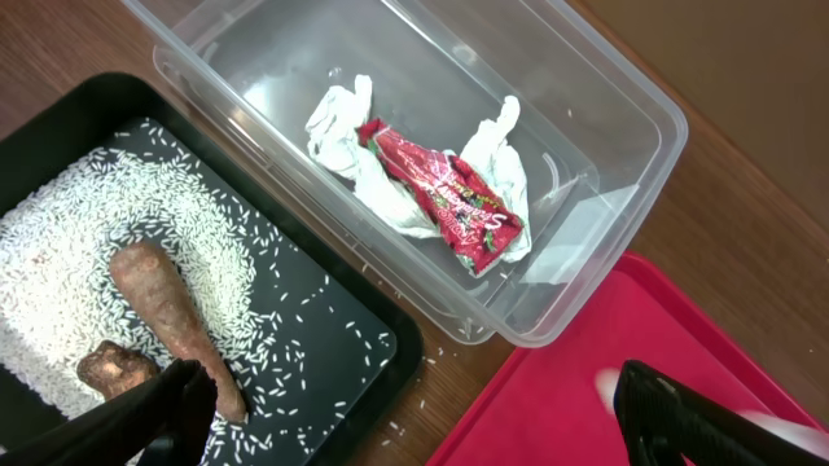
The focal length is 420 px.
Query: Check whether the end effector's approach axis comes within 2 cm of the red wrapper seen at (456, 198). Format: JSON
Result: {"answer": false}
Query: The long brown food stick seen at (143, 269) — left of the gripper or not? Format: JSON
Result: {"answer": true}
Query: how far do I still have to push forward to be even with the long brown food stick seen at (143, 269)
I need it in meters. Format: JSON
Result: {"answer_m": 0.142}
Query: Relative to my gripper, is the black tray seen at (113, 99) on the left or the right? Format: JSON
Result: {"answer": "left"}
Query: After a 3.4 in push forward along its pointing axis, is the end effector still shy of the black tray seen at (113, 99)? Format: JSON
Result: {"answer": true}
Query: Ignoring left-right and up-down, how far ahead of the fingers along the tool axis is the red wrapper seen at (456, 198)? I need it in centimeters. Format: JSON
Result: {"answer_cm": 21.0}
